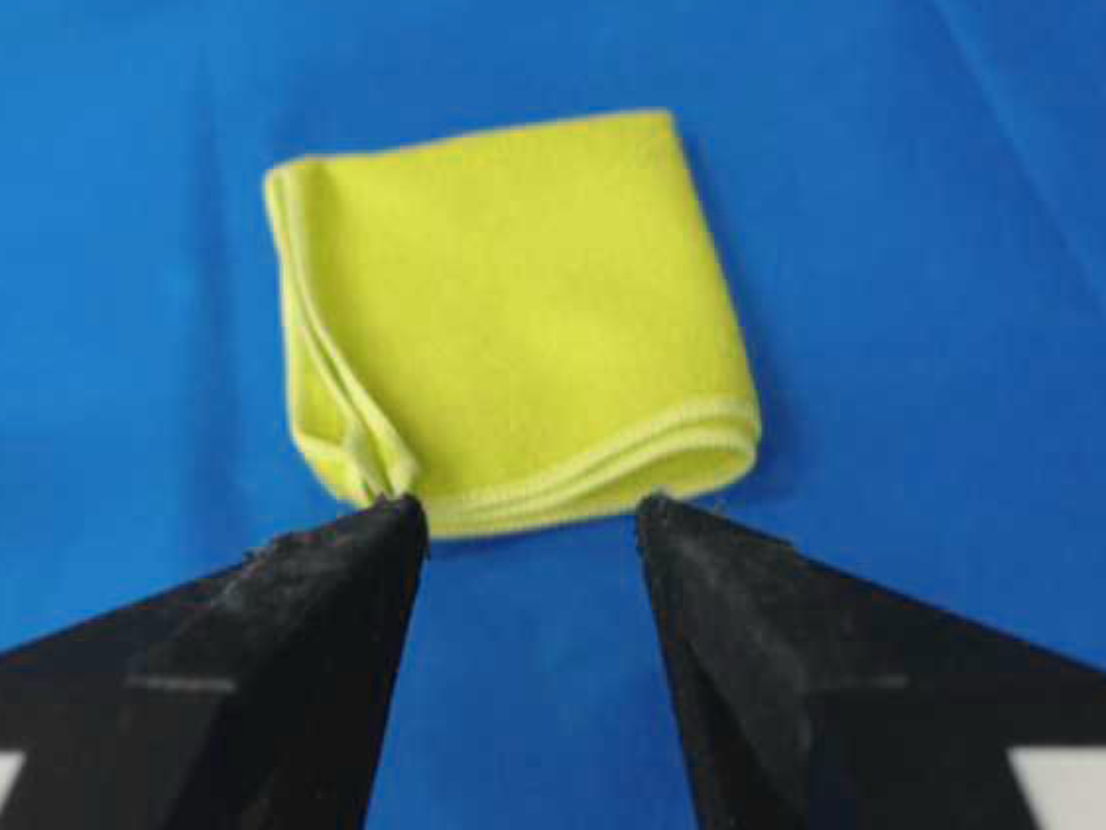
Give your best guess for how wide the towel is. Tell me briefly. -> Best guess: 13.8 cm.
How far does the towel lie from the point of view of this shot? Tell me briefly. -> I'd say 39.8 cm.
